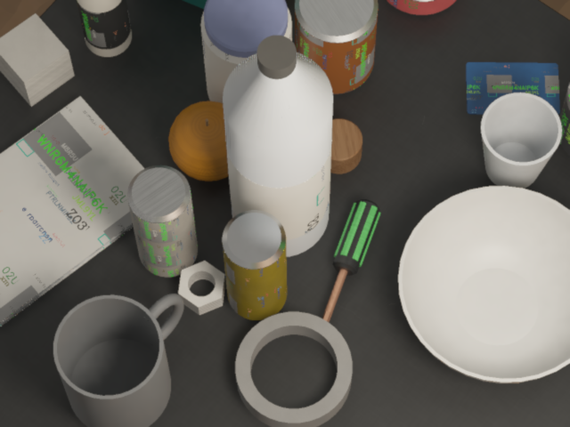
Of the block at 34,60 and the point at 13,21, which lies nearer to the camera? the block at 34,60
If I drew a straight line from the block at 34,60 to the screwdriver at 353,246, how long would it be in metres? 0.34 m
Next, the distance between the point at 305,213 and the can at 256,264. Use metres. 0.09 m
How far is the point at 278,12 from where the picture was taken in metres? 1.66 m
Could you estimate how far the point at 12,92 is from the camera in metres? 1.80 m
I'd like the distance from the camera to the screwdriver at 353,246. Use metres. 1.71 m
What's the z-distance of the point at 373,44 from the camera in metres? 1.75 m
